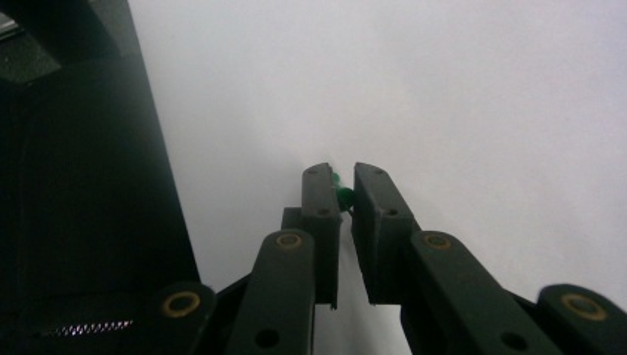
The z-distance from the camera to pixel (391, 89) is 0.134 m.
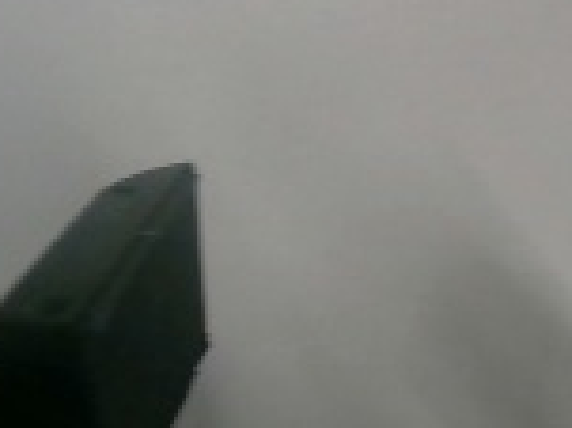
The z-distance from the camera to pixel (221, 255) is 0.152 m.
